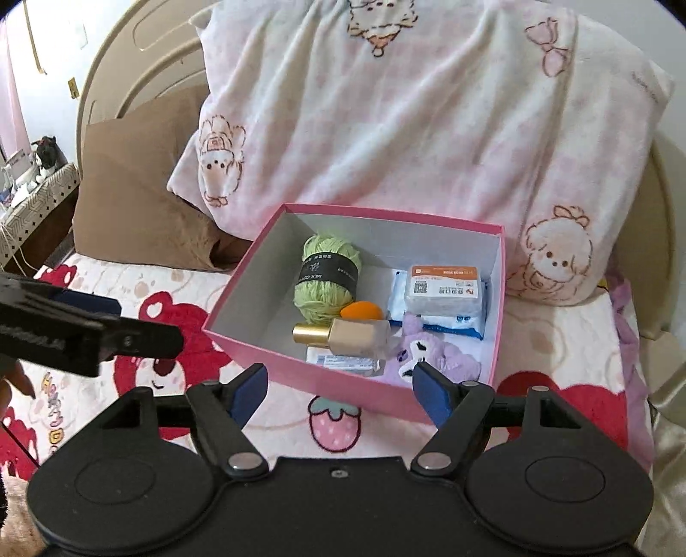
Camera-to-point at (x=506, y=124) range?
Answer: Approx. 265 mm.
Of the point at (x=198, y=375) and the point at (x=414, y=157), which lies nearer to the camera?
Answer: The point at (x=414, y=157).
What's the distance from my viewpoint to the point at (x=372, y=258)?
Answer: Approx. 432 mm.
Quick one: depth of the point at (x=199, y=47)?
Answer: Approx. 417 mm.
Estimate depth: the point at (x=230, y=56).
Answer: Approx. 314 mm.
Camera distance of the point at (x=434, y=132)?
Answer: Approx. 306 mm.
